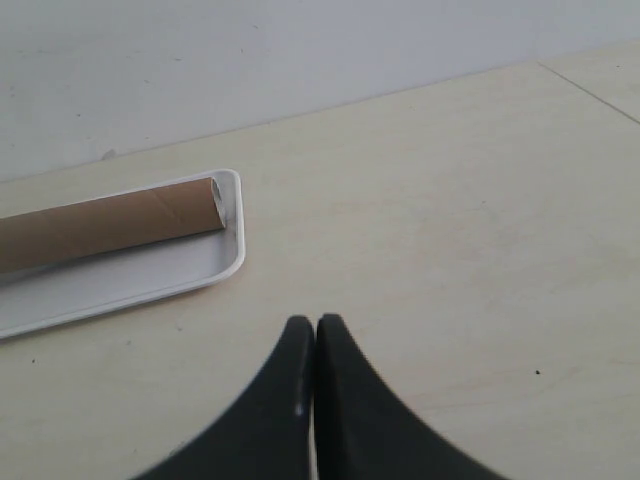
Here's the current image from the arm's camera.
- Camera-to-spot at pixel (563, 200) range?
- The spot at pixel (563, 200) is at a depth of 438 millimeters.
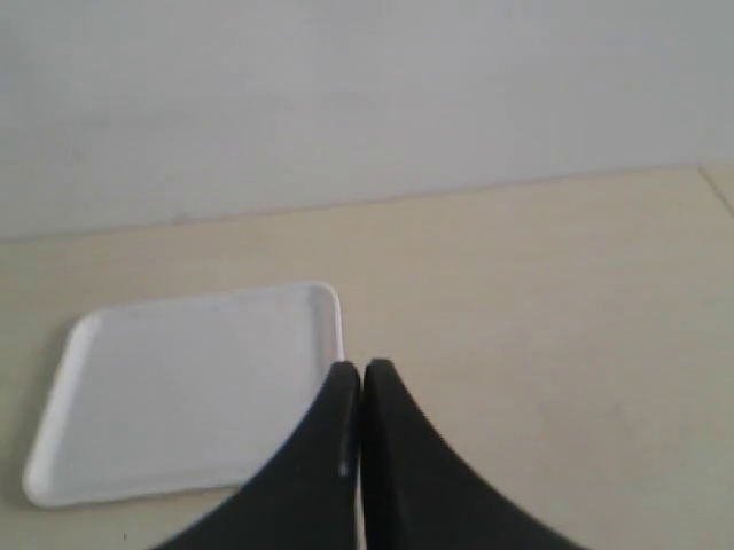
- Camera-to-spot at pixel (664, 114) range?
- The spot at pixel (664, 114) is at a depth of 618 millimeters.
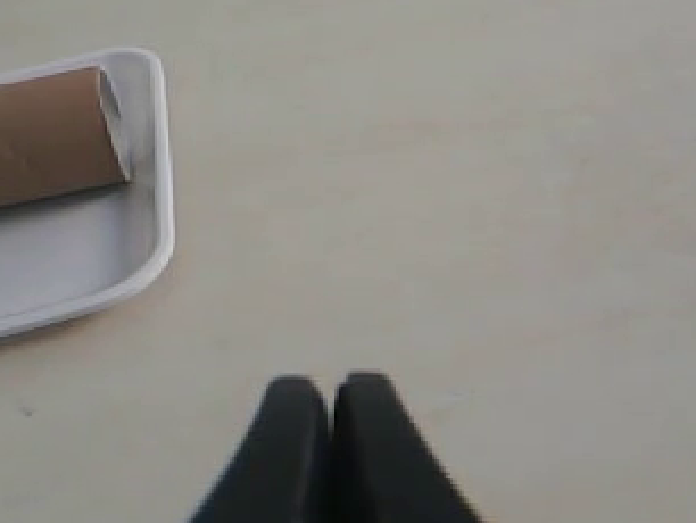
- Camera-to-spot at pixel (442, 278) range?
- The spot at pixel (442, 278) is at a depth of 412 millimeters.
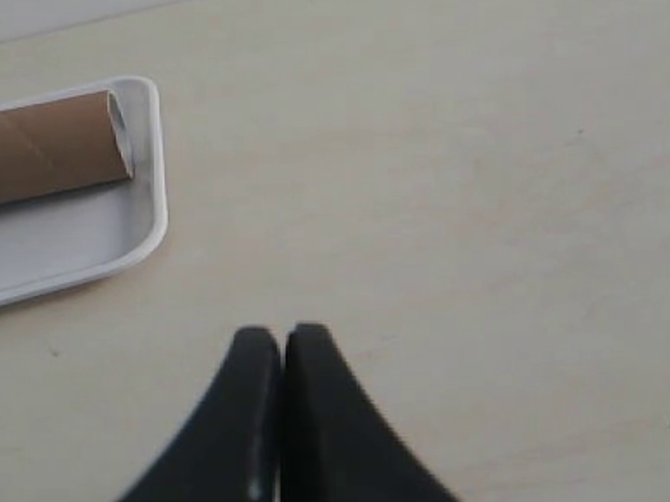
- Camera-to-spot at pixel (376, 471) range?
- The spot at pixel (376, 471) is at a depth of 83 millimeters.
